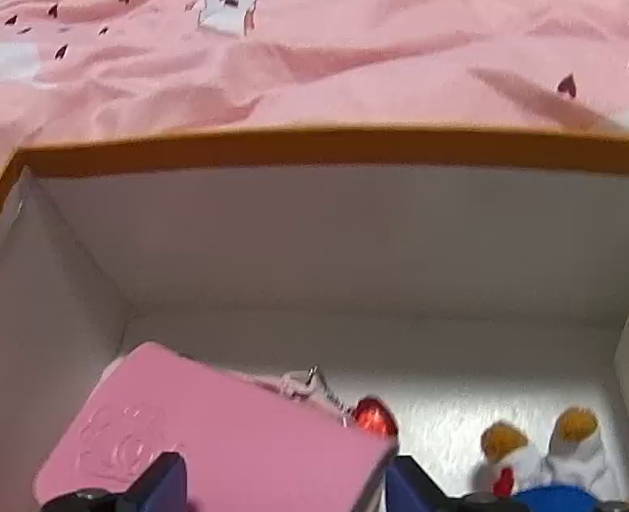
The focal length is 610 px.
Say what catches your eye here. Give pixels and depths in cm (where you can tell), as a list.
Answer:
- orange box [430,143]: 17.9 cm
- red charm [372,417]
- pink wallet [231,492]: 15.7 cm
- small plush toy [533,462]: 19.7 cm

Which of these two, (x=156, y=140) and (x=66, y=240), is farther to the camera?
(x=66, y=240)

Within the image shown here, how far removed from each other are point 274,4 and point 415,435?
1.105 feet

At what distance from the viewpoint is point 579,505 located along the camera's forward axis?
0.543 feet

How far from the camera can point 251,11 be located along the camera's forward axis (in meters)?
0.435

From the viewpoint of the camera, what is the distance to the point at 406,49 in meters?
0.360

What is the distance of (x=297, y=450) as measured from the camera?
6.40 inches

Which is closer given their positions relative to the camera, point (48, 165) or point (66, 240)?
point (48, 165)

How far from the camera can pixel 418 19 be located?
1.274 feet

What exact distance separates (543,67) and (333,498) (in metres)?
0.241

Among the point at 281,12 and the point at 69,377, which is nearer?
the point at 69,377

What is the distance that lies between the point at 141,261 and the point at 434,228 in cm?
12.3

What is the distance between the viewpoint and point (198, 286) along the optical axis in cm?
26.4

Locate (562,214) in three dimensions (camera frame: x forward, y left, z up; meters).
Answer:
(0.192, -0.083, 0.015)

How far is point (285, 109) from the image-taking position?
1.064 feet

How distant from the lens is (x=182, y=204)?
217 millimetres

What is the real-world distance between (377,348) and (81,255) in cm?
13.3

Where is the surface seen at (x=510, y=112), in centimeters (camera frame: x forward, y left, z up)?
(28.4, -9.6, 7.1)
